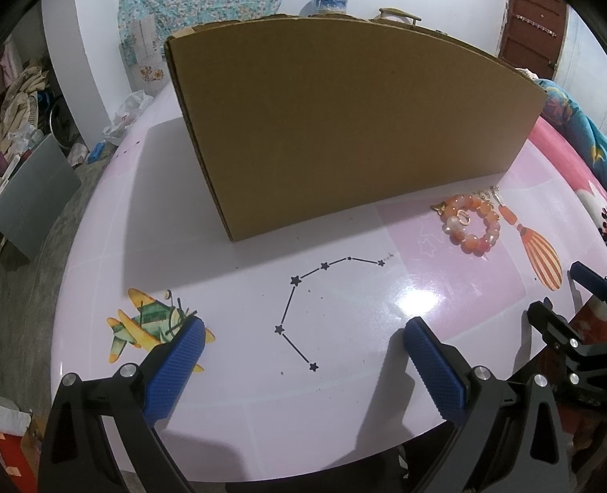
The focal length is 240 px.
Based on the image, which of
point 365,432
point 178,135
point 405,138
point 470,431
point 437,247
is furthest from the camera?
point 178,135

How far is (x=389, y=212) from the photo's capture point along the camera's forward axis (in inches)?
6.07

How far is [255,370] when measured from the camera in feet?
0.335

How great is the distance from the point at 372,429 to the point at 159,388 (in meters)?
0.092

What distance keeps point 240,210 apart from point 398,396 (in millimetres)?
121

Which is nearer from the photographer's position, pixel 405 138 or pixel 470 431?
pixel 470 431

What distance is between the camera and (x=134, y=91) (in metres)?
1.209

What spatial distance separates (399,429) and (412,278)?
0.082 m

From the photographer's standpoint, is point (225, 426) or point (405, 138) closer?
point (225, 426)

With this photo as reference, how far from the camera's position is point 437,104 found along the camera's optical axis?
99 mm

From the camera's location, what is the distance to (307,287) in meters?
0.126

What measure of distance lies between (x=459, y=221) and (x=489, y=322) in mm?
74

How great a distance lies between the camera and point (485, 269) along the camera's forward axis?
12.9 cm

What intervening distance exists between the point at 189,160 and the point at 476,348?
252 mm

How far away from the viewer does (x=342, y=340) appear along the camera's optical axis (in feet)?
0.363

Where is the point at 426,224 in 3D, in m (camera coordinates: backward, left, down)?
(-0.149, -0.082, -0.015)

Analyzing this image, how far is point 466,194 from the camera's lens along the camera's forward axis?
0.548ft

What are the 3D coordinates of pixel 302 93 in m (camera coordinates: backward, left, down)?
(-0.080, 0.000, -0.058)

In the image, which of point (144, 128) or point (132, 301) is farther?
point (144, 128)

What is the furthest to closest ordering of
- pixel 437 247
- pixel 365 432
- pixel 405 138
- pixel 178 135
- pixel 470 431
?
pixel 178 135 > pixel 437 247 > pixel 405 138 > pixel 365 432 > pixel 470 431

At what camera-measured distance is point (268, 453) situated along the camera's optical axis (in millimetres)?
80

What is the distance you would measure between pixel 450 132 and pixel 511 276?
107 millimetres

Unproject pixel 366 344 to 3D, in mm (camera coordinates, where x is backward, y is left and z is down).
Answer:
(-109, -30, 47)
